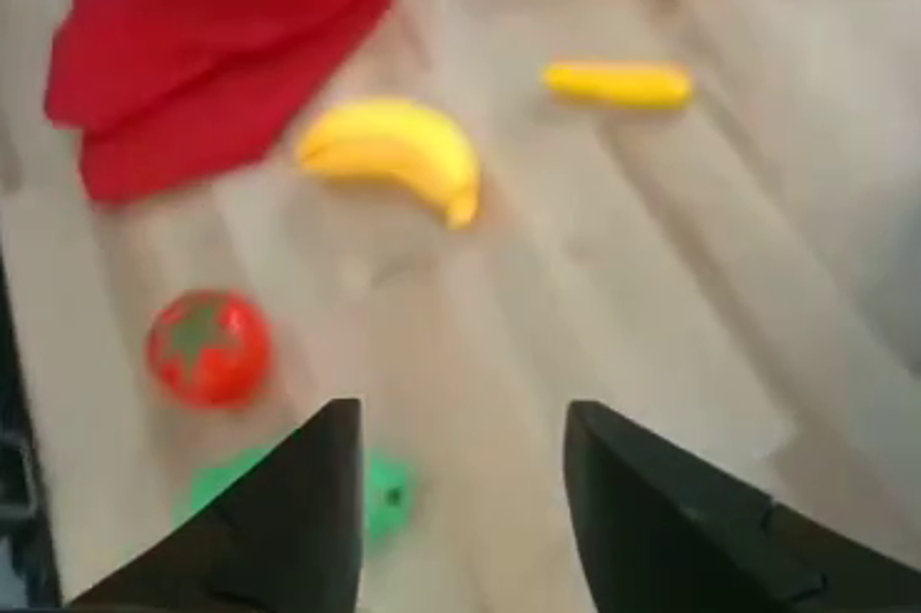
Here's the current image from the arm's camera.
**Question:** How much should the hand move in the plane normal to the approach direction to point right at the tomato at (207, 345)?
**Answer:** Aligning the claw with the tomato at (207, 345) in gripper coordinates takes 9.5 centimeters to the left and 8.6 centimeters down.

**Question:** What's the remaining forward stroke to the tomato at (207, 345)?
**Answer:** 22.0 centimeters forward.

